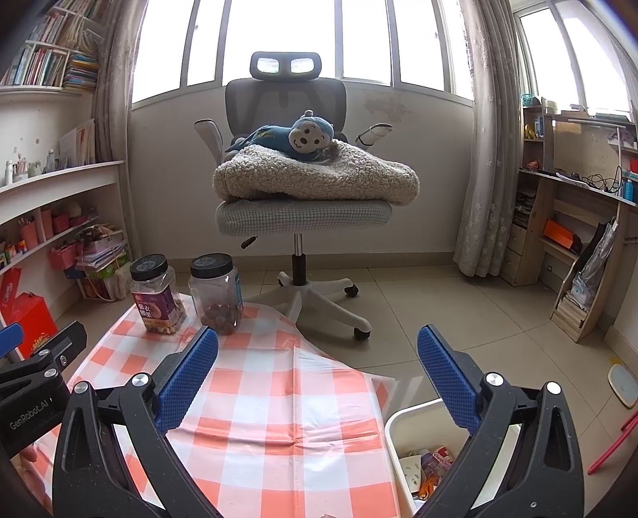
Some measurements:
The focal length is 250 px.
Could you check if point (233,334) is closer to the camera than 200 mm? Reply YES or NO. NO
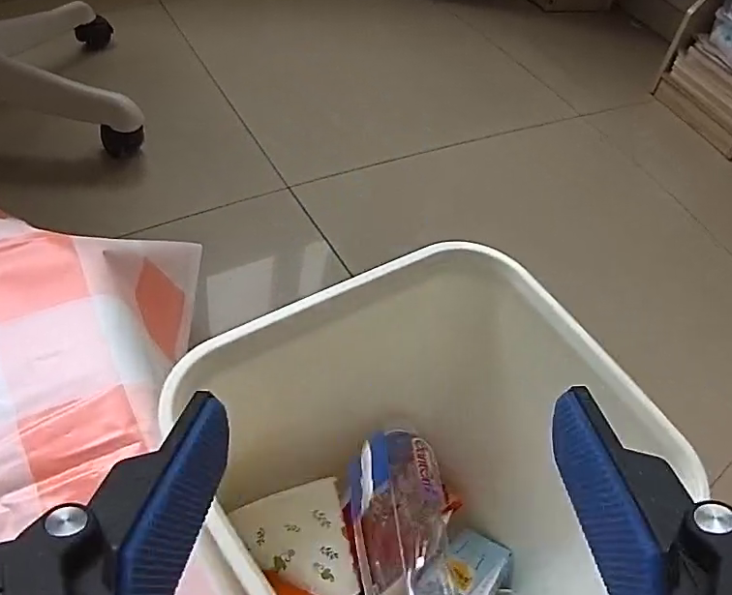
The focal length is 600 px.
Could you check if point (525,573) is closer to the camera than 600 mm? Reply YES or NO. YES
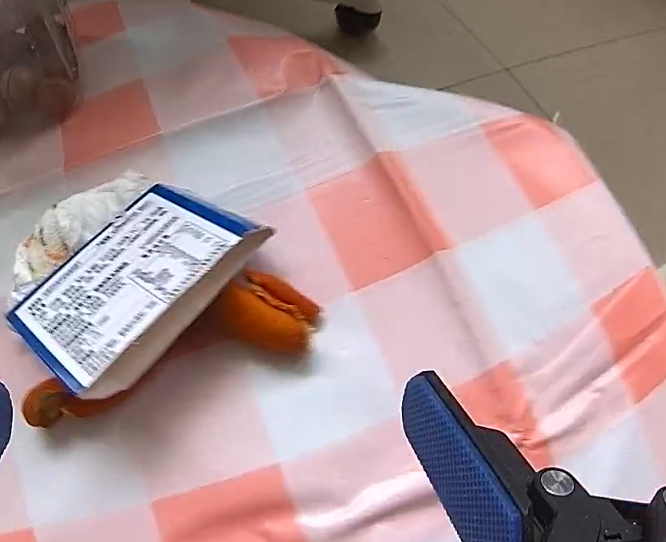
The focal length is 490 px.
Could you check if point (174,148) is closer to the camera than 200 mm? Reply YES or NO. NO
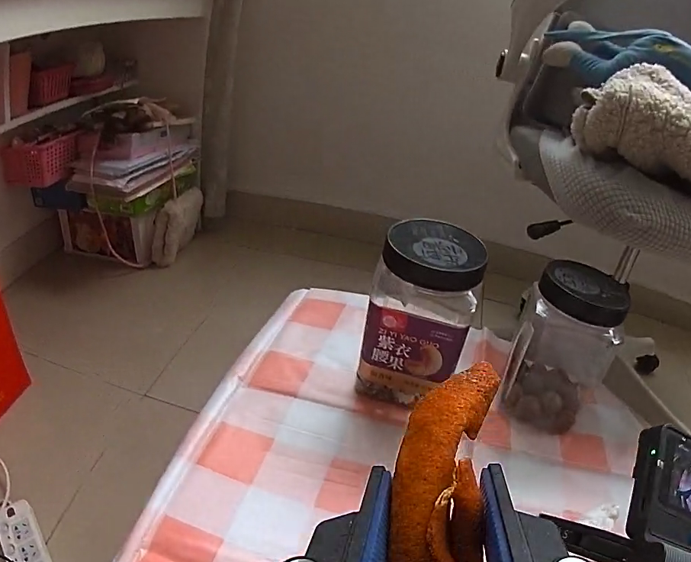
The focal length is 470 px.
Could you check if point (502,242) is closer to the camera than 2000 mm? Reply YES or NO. YES
